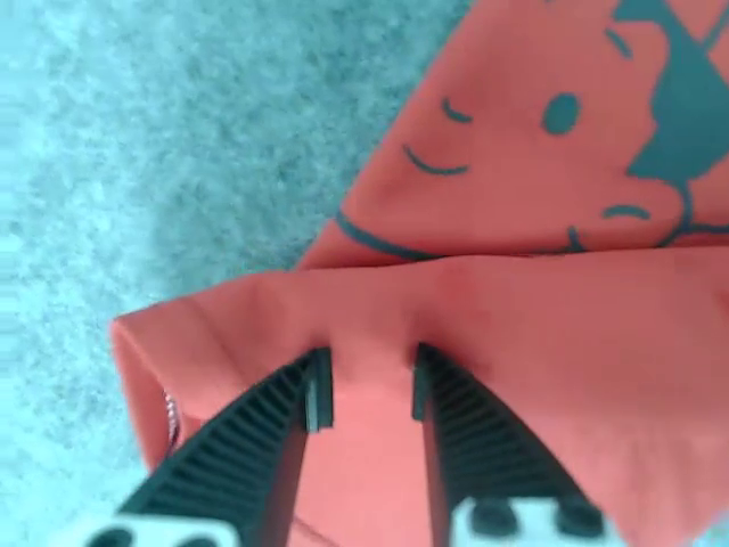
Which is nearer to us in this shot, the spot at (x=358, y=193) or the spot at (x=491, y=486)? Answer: The spot at (x=491, y=486).
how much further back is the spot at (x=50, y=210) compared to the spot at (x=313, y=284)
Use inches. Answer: 0.8 inches.
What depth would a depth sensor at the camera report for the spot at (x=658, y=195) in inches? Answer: 4.8 inches.
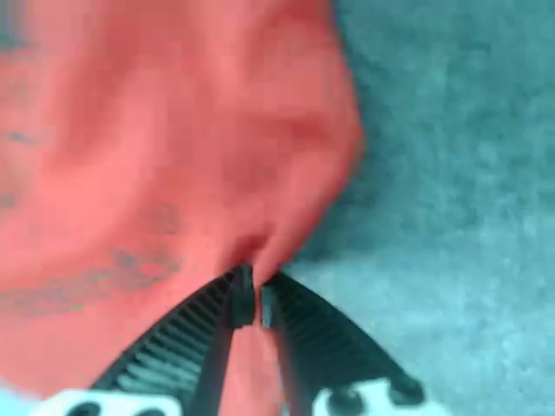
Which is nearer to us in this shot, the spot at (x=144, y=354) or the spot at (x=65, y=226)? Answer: The spot at (x=144, y=354).
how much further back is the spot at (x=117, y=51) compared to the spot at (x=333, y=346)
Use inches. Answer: 1.0 inches.
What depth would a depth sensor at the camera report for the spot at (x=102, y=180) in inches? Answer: 5.1 inches.
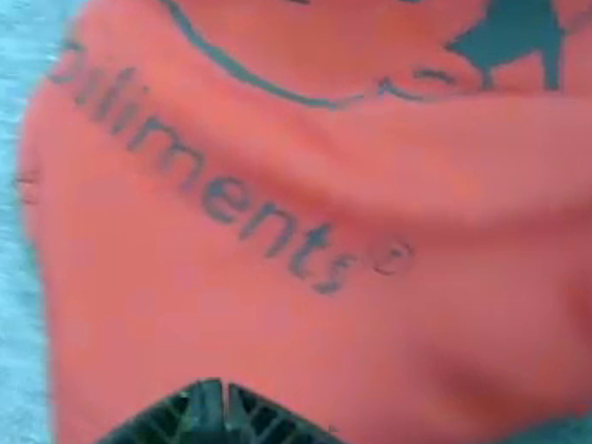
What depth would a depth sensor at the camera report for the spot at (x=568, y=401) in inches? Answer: 7.2 inches.
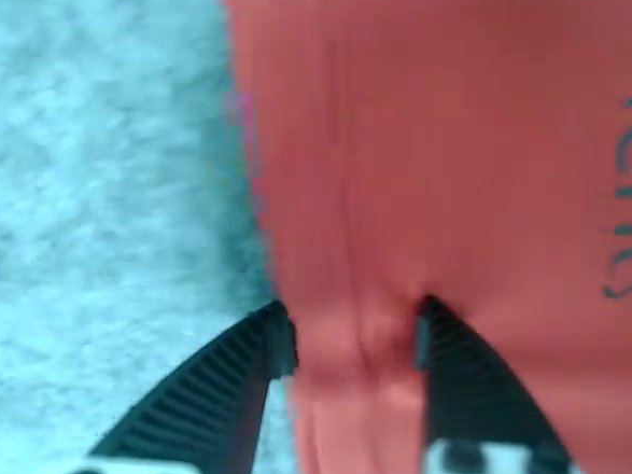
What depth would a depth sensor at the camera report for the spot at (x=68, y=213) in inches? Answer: 4.6 inches.
